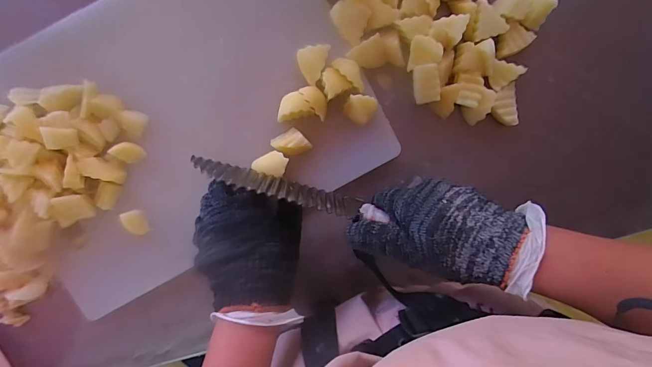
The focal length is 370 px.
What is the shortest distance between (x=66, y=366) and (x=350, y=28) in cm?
44.3

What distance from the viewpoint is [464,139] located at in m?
0.39

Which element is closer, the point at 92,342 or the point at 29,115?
the point at 29,115

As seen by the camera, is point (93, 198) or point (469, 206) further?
point (93, 198)

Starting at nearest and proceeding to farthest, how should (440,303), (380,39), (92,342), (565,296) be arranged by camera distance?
(565,296), (440,303), (380,39), (92,342)

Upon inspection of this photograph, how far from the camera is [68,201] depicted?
1.096 feet

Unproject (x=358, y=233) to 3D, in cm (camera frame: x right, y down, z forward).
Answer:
(2.4, 3.8, 28.2)

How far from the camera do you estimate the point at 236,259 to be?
296mm

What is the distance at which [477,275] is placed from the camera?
0.25 meters

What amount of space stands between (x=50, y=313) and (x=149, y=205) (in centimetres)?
15.5

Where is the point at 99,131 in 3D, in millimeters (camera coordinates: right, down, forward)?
(-209, -48, 343)

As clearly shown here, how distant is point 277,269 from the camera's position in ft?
0.97

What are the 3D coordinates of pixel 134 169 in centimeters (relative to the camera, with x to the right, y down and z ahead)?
(-18.2, -1.4, 35.2)

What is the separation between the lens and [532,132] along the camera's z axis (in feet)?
1.24

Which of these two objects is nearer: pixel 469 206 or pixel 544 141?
pixel 469 206

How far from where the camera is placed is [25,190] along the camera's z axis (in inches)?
12.98

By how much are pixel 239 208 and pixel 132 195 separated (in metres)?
0.13

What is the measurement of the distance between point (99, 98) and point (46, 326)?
0.795ft

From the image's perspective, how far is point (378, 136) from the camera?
0.36 meters

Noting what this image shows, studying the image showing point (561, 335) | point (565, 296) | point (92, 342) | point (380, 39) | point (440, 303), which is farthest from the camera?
point (92, 342)

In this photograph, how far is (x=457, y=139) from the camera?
0.39 meters

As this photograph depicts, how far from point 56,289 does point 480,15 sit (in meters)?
0.49

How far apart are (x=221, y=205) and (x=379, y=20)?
0.22m
